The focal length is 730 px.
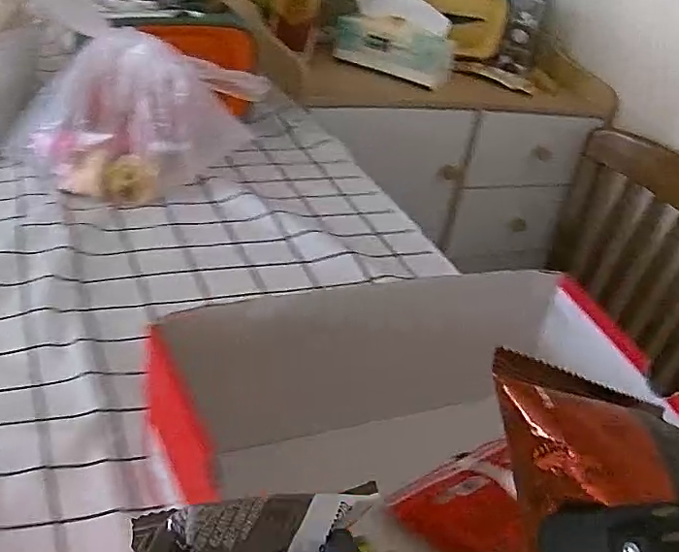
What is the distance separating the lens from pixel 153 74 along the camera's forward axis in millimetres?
616

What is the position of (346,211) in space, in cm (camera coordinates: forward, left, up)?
(72.1, -0.8, 6.4)

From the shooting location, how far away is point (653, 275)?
1.13m

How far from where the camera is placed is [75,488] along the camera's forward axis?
381mm

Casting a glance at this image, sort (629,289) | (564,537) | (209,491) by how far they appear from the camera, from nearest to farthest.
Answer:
(564,537) < (209,491) < (629,289)

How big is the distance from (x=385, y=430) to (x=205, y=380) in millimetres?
140

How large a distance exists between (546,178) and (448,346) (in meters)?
0.80

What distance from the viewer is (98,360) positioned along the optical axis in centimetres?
47.4

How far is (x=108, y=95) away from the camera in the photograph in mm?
622

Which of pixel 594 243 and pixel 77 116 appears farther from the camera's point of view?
pixel 594 243

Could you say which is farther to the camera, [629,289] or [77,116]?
[629,289]

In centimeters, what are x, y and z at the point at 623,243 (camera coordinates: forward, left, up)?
(117.0, -48.1, 6.4)

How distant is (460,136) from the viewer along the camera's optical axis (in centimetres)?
106.4

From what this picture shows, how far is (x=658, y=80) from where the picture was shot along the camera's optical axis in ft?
3.64

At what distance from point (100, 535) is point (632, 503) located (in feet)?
0.94

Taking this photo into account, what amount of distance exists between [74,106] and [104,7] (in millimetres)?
153

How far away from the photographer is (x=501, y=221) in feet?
3.94

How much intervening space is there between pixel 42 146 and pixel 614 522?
2.042 feet

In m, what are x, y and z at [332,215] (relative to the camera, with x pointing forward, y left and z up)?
(0.707, 0.007, 0.058)

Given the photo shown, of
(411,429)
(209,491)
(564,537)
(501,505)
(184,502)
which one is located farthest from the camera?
(411,429)

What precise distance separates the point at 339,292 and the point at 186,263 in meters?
0.23

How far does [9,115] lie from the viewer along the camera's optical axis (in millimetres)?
671

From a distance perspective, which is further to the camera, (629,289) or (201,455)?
(629,289)
